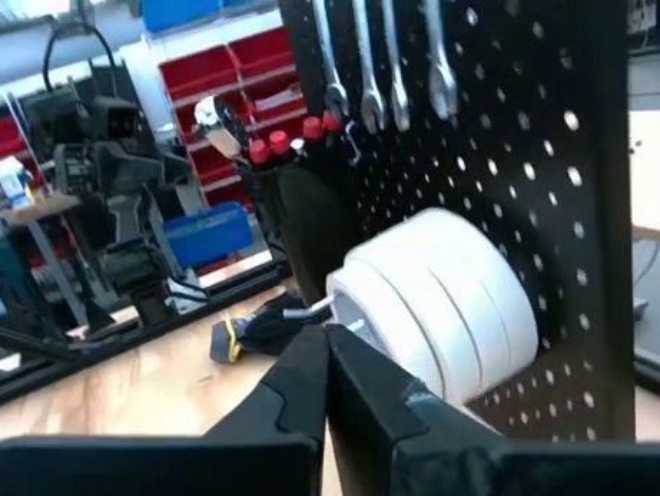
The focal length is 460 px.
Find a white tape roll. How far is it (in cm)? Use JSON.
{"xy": [368, 301], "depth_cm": 25.4}
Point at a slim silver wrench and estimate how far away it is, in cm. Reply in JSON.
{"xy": [444, 99], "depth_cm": 22.2}
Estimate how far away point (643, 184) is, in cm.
104.4
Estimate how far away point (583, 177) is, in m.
0.200
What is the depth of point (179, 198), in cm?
364.8
